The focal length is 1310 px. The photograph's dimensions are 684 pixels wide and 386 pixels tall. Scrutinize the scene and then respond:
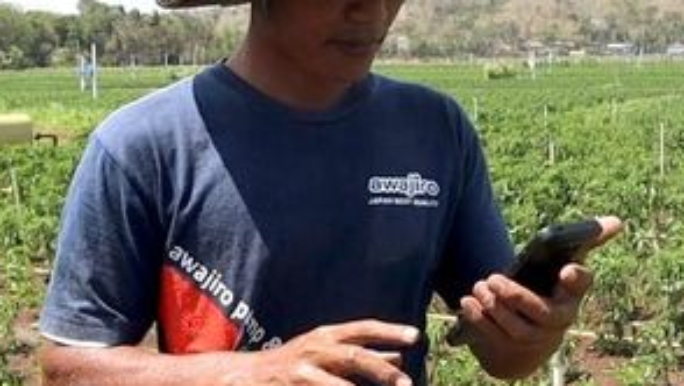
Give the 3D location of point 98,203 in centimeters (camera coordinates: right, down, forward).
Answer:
(-32, 1, 172)

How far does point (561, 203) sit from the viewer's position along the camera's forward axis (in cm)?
1164

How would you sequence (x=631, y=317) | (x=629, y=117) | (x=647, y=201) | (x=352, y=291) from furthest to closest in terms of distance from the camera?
(x=629, y=117) > (x=647, y=201) > (x=631, y=317) > (x=352, y=291)

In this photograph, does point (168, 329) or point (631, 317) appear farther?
point (631, 317)

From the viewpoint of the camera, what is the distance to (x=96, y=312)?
171 centimetres

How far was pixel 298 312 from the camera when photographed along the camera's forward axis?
5.89ft

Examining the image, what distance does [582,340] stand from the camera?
8217 millimetres

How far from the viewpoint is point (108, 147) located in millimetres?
1741

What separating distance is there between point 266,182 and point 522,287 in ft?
1.21

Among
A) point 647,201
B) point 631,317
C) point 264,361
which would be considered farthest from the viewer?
point 647,201

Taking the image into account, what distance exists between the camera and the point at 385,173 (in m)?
1.84

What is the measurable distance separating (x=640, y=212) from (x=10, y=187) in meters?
6.95

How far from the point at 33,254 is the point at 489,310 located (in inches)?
382

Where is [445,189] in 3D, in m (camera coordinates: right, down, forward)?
(0.15, -0.01, 1.95)

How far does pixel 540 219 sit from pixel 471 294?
8.78m

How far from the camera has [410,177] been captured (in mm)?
1876

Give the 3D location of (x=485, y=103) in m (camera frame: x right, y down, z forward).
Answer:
(3.50, -2.19, 31.99)

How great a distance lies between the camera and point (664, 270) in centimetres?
778

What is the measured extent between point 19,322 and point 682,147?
476 inches

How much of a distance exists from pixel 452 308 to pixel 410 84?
388mm

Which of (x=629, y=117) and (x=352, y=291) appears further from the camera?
(x=629, y=117)

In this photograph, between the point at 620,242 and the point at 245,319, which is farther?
the point at 620,242

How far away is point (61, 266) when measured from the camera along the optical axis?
1.74 meters
